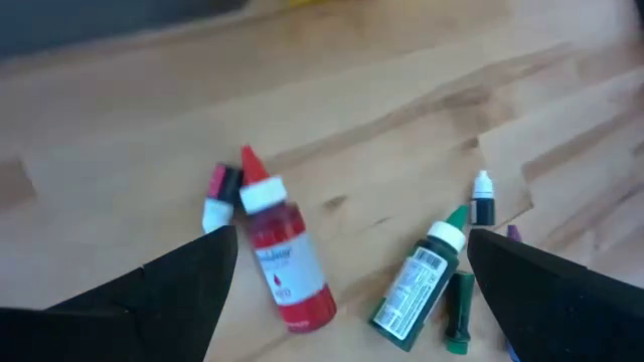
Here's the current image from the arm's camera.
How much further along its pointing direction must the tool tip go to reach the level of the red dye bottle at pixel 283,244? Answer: 72 millimetres
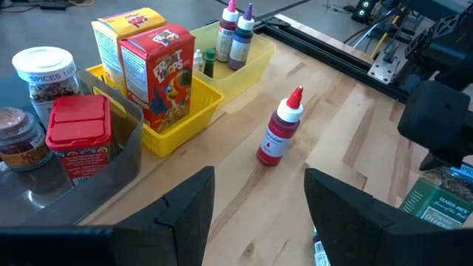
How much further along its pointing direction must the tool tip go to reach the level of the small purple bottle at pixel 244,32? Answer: 356 millimetres
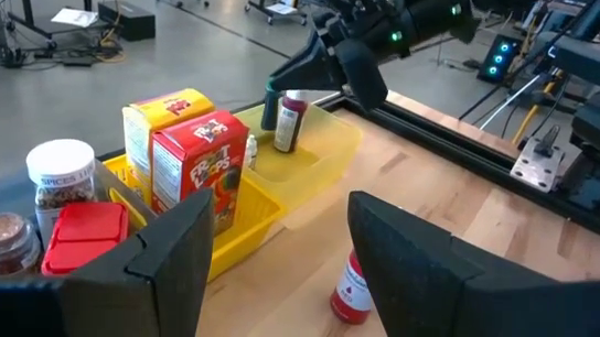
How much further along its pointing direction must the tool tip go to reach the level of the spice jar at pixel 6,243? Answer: 111 millimetres
